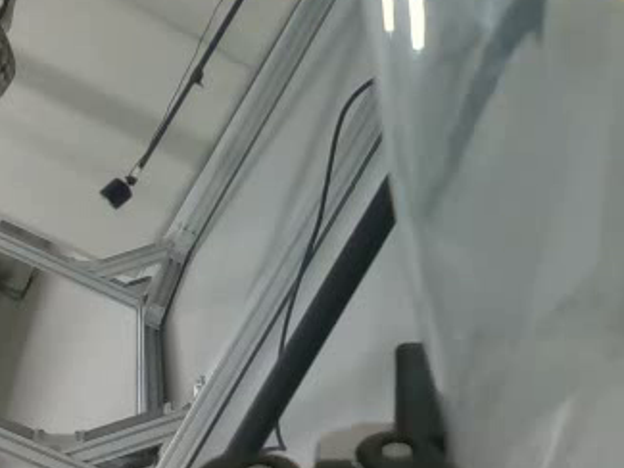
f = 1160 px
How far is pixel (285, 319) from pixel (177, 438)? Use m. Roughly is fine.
Approximately 0.30 m.

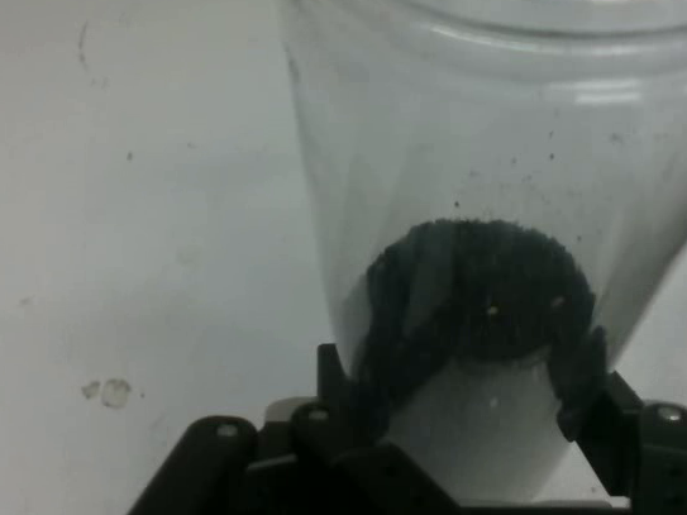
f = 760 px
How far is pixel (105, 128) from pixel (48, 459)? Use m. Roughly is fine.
Approximately 0.17 m.

